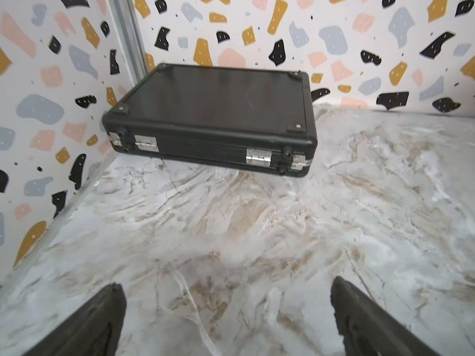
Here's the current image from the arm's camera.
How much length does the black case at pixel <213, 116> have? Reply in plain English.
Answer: Estimated 284 millimetres.
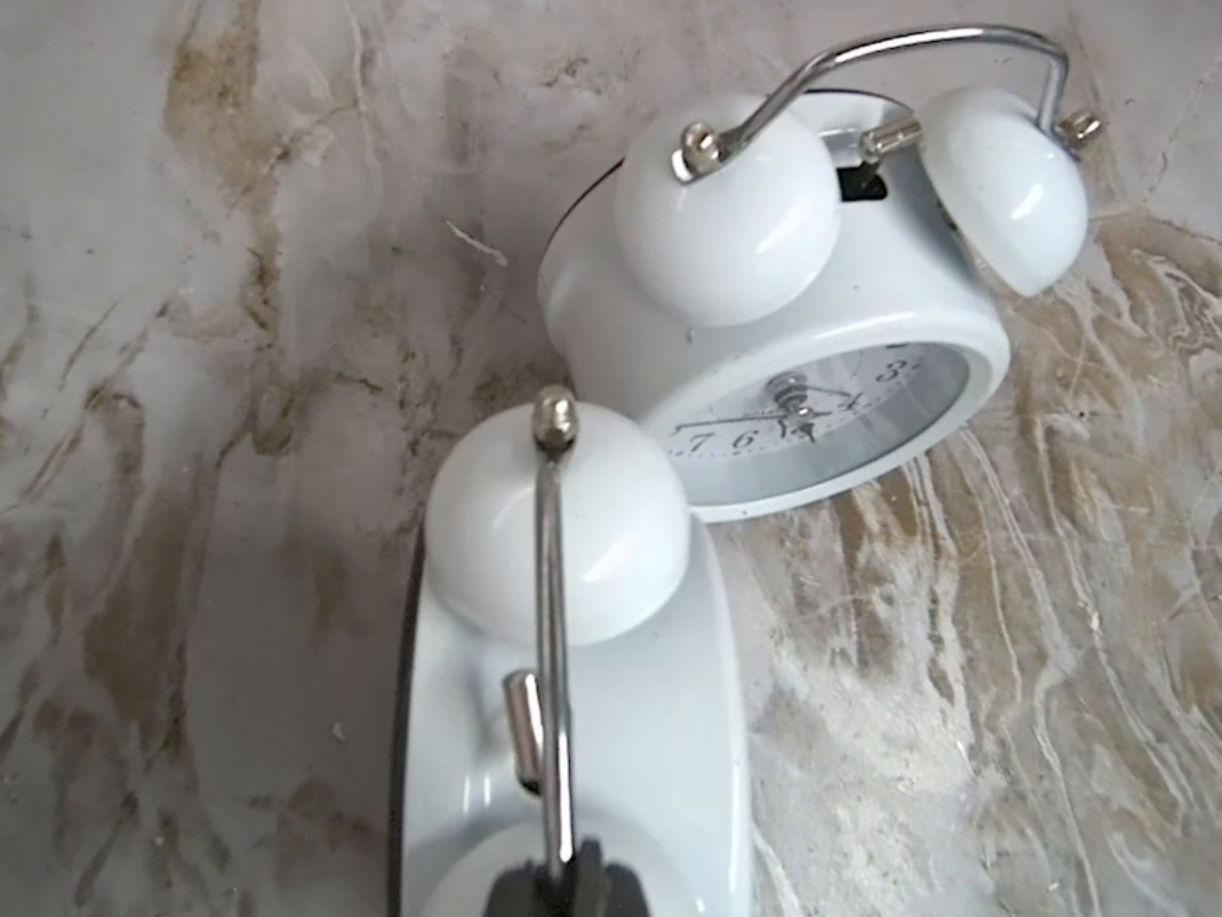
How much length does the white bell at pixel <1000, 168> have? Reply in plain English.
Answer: Estimated 34 millimetres.
